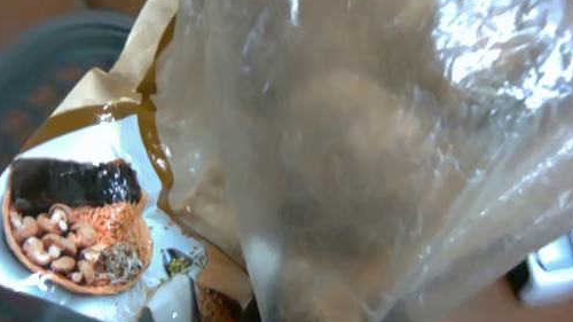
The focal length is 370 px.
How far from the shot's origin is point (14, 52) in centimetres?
34.6

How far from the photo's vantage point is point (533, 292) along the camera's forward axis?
495mm

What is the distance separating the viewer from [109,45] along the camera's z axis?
0.39m

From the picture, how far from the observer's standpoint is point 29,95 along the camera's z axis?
35.7cm

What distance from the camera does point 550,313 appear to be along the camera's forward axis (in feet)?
1.69

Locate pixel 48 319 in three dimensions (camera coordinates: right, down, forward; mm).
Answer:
(-260, 174, 417)

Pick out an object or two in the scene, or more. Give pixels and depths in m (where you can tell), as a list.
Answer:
- food packet [324,165]
- scanner [554,271]: 0.487 m

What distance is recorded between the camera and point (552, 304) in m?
0.52

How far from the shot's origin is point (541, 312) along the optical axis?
0.51m

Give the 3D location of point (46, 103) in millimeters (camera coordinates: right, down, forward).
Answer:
(-231, -55, 377)

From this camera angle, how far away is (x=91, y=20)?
14.91 inches
